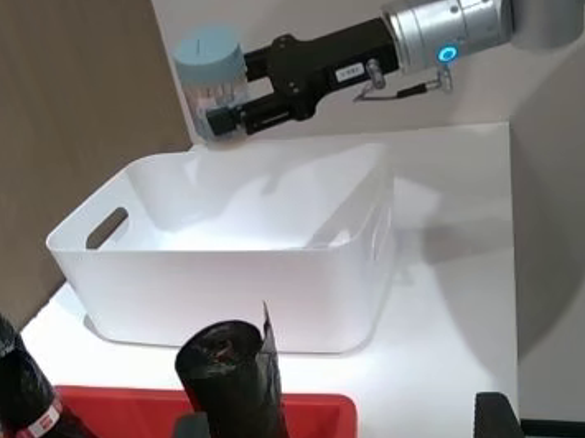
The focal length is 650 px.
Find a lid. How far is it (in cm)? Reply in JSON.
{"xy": [208, 56], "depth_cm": 46.1}
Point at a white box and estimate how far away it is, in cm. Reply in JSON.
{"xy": [282, 224], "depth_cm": 73.7}
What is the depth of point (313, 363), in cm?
56.5
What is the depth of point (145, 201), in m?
0.730
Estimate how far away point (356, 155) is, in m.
0.684
